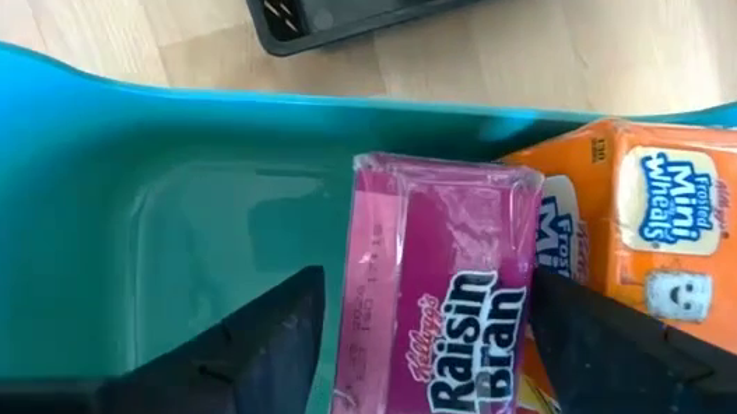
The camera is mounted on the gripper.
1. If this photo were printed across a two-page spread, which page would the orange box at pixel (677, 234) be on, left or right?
Right.
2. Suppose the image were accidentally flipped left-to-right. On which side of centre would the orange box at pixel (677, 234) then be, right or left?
Left.
